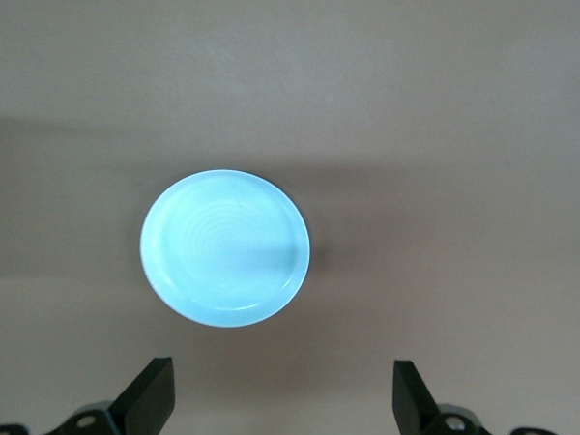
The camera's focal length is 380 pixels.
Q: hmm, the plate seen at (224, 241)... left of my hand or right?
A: left
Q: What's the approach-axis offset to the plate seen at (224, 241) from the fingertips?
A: 269 millimetres
